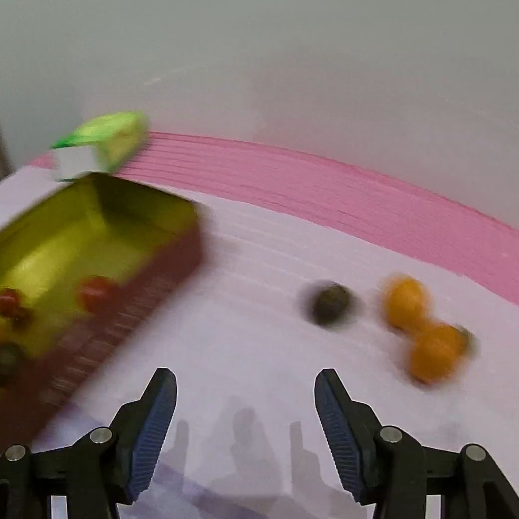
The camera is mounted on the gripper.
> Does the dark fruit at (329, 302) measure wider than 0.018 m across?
Yes
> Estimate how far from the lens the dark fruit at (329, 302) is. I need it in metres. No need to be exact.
0.21 m or so.
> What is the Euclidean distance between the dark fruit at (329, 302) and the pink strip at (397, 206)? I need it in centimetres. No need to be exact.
About 20 cm apart.
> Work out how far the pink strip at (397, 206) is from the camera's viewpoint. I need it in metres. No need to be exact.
0.32 m, roughly.
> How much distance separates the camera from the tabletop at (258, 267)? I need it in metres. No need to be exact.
Looks like 0.25 m.
